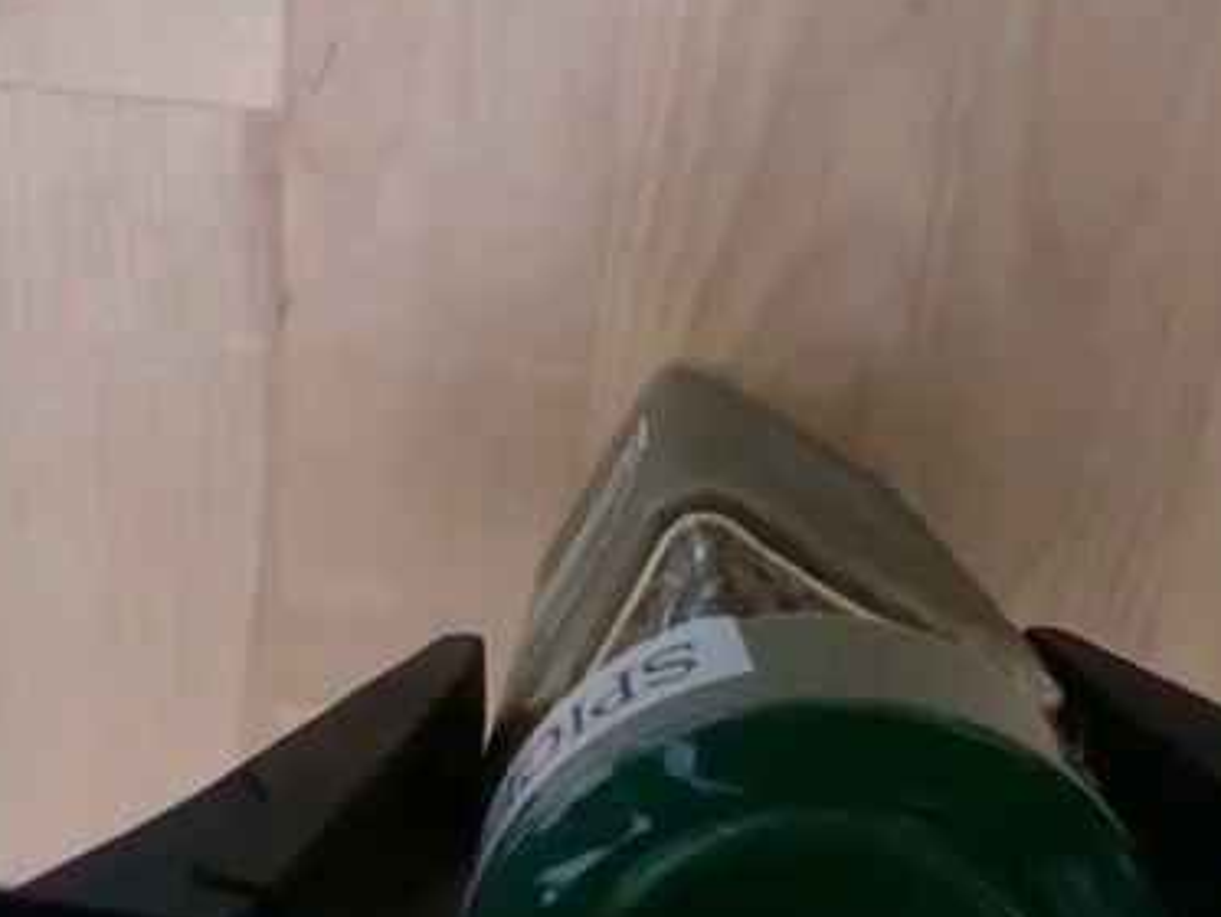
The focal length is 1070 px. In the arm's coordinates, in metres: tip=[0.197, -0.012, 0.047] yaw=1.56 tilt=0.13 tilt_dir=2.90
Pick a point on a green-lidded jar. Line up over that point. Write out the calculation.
Green-lidded jar: at (810, 771)
Spot straight below the gripper: (744, 698)
Error right in the picture ≈ -0.001 m
Error up in the picture ≈ 0.014 m (measured parallel to the ground, though from here the point appears below the landing spot)
Picture right, in the arm's axes = (cos(yaw), sin(yaw)) = (cos(1.56), sin(1.56)) = (0.011, 1.000)
Picture up, in the arm's axes = (-sin(yaw), cos(yaw)) = (-1.000, 0.011)
Move = error right × picture right + error up × picture up = -0.001 × (0.011, 1.000) + 0.014 × (-1.000, 0.011) = (-0.014, -0.001) m
New position = tip + move = (0.197, -0.012) + (-0.014, -0.001) = (0.183, -0.013) m
Length of the move = √((-0.014)² + (-0.001)²) = 0.014 m
Already lined up (within 0.02 m)? 0.014 < 0.02, so yes
